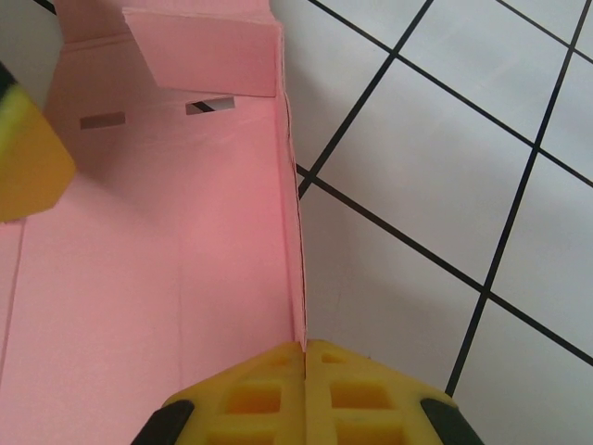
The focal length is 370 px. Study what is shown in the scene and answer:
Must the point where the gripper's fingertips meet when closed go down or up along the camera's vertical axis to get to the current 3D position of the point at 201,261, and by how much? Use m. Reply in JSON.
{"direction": "up", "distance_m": 0.021}

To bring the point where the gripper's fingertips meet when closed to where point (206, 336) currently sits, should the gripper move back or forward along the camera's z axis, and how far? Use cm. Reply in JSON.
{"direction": "forward", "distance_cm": 3.8}

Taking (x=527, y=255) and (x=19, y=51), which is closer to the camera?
(x=19, y=51)

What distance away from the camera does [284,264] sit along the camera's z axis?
0.140 m

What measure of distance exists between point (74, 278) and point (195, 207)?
5.1 centimetres

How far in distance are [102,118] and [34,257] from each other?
0.210 ft

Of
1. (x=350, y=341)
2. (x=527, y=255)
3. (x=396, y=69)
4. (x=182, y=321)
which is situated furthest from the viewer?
(x=396, y=69)

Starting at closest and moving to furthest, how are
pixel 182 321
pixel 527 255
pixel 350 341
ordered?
pixel 182 321
pixel 350 341
pixel 527 255

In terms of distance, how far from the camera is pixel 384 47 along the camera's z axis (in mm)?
212

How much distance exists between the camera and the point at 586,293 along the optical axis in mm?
186

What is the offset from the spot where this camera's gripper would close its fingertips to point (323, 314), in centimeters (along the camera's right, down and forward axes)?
(0.9, 0.3, 6.0)

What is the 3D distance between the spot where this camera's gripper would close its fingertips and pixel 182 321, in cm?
5.8

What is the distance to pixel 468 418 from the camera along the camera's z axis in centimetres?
15.2

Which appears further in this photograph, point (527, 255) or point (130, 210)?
point (527, 255)

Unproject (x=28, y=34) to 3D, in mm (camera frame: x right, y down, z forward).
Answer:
(-122, -87, 165)

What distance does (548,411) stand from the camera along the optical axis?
0.161 meters

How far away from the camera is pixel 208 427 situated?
0.188ft

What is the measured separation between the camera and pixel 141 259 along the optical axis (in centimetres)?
13.7

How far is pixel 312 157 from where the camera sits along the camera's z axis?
177mm

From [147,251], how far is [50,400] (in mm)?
58

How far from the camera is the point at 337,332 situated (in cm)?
15.2

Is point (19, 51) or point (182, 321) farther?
point (19, 51)

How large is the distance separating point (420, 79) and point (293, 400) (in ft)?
0.655

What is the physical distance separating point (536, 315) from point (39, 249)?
21.9 centimetres

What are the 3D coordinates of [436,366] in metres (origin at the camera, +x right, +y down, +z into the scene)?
(0.061, 0.060, 0.157)

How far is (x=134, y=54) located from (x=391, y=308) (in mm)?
165

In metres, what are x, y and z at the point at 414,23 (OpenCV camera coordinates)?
(0.073, -0.126, 0.225)
